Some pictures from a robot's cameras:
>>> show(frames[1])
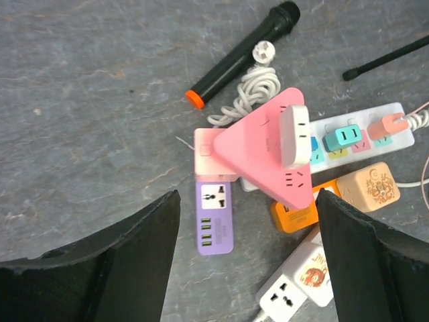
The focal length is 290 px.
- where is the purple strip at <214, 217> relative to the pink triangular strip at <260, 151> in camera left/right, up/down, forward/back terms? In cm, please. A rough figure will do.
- left 6 centimeters; down 9 centimeters; forward 6 centimeters
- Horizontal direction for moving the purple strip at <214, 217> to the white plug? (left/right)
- right
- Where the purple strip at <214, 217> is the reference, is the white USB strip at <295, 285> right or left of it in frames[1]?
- right
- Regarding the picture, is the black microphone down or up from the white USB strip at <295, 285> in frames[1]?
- up
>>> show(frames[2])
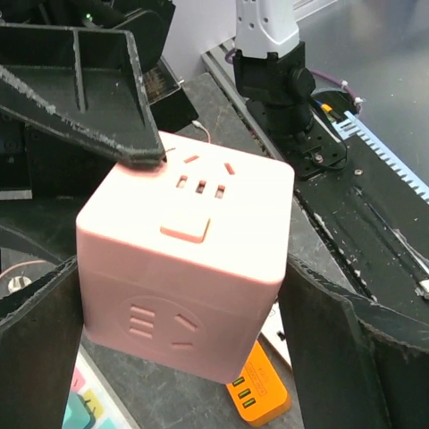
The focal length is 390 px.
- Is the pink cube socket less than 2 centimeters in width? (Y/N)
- N
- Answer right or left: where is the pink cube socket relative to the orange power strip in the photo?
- left
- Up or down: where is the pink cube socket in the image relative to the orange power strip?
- up
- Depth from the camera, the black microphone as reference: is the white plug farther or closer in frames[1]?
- closer
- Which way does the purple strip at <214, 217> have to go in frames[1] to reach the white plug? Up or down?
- up
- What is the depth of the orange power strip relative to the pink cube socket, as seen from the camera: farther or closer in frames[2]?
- farther
